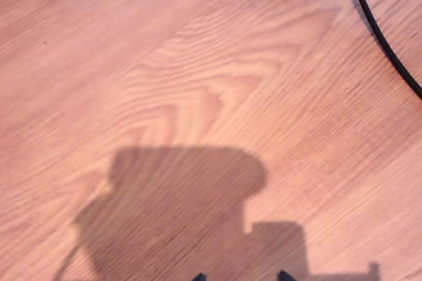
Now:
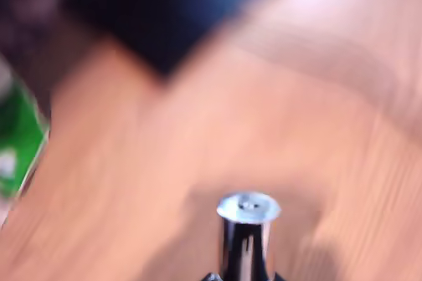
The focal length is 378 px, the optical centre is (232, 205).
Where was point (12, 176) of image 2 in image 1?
out of view
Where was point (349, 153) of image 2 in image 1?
[312, 29]
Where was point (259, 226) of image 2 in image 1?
moved
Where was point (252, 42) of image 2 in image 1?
out of view
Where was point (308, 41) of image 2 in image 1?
out of view
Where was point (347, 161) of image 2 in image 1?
[307, 36]
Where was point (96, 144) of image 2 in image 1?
out of view
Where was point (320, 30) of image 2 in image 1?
out of view
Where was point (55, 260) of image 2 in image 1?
out of view
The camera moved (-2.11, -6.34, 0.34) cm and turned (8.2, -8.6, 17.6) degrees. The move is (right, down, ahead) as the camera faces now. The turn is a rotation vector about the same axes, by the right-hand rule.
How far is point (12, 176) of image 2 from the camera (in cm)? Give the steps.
In image 1: out of view, so can't triangulate
Depth ≈ 31.1 cm
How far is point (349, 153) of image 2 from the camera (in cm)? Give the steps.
In image 1: (312, 29)
Lens distortion: small
Corrected for the turn = (312, 29) rotated by (-8.2, 8.6, -17.6) degrees = (318, 62)
Parallax in y = 62 - 153 = -91 px
Pixels from centre = 62 - 205 = -143 px
Depth = (focal length × move down - pixels from centre × move ahead) / parallax = (378 × (-6.34) - (-143) × 0.34) / (-91) = (-2396.52 - (-48.62)) / (-91) = -2347.9 / (-91) = 25.8 cm
